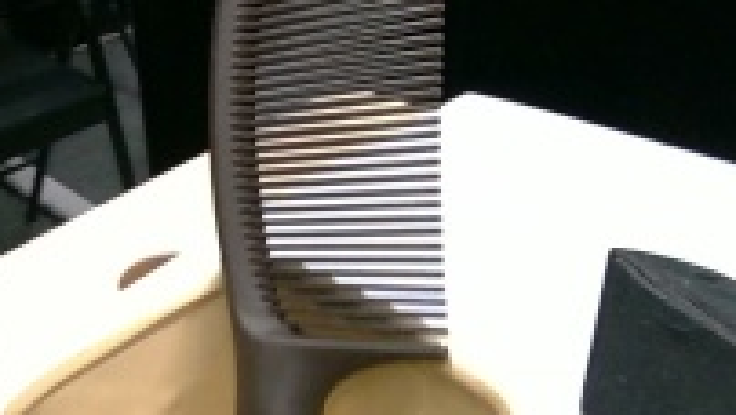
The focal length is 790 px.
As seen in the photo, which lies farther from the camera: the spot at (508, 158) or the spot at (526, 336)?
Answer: The spot at (508, 158) is more distant.
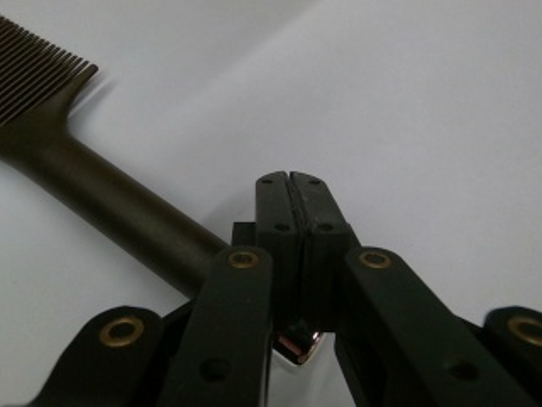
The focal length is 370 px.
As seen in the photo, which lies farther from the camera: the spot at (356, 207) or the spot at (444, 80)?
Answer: The spot at (444, 80) is more distant.
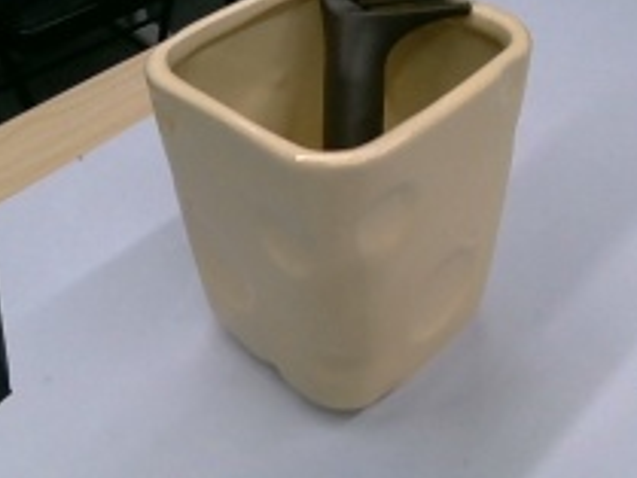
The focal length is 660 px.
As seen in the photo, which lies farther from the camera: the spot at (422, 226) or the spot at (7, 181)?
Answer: The spot at (7, 181) is more distant.
